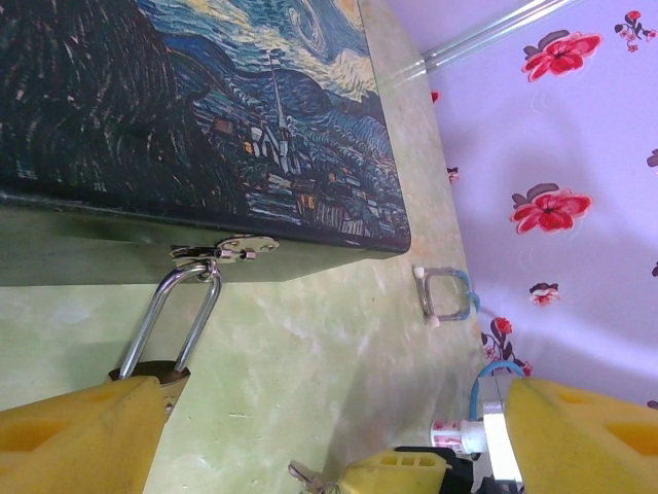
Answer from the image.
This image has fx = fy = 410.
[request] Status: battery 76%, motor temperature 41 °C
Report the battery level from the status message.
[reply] 76%
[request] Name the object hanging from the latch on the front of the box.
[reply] a padlock
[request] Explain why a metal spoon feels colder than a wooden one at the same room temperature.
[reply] Metal conducts heat away from your hand faster than wood does.
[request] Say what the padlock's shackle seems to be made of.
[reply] shiny metal
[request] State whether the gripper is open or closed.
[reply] open
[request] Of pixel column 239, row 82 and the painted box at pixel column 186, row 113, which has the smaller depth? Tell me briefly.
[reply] It looks like the painted box at pixel column 186, row 113 is nearer.
